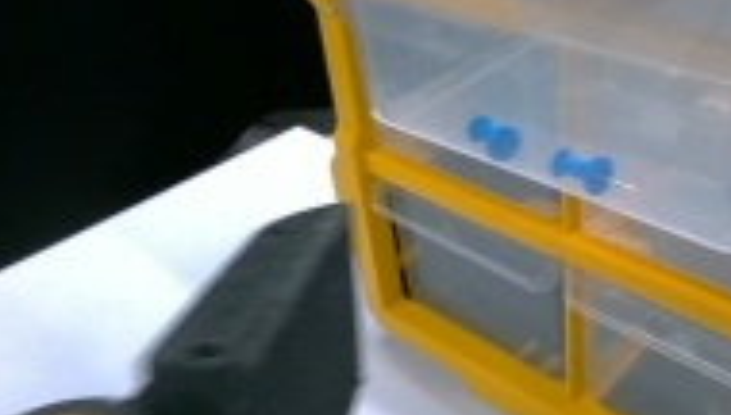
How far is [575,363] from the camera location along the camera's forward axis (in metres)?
0.362

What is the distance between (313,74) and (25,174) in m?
0.619

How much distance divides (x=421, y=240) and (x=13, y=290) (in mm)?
295

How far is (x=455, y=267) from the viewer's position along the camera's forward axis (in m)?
0.405

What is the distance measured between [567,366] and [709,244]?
0.215 meters

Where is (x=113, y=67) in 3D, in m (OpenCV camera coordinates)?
(-0.428, -0.246, 1.581)

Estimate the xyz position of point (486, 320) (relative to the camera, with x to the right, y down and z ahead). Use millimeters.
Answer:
(60, 56, 407)

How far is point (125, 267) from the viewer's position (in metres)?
0.581

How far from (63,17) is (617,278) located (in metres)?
1.352

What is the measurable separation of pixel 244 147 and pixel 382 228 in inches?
58.07

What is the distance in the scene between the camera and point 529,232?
0.340 metres

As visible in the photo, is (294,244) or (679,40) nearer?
(294,244)

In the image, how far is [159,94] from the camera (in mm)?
1667

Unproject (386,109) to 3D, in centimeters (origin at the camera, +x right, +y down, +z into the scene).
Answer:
(0.6, -2.6, 22.5)

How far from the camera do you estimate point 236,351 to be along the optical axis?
0.073m

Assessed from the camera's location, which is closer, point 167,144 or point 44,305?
point 44,305

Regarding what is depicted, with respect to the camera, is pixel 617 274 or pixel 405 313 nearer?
pixel 617 274

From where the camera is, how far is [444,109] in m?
0.207

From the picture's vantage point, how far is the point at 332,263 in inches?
3.68

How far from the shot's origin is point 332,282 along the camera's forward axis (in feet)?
0.306

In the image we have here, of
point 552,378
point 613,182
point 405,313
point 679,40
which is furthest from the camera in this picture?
point 405,313

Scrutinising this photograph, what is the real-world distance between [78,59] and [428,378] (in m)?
1.250

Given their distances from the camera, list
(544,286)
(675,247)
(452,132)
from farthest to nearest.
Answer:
(544,286)
(675,247)
(452,132)
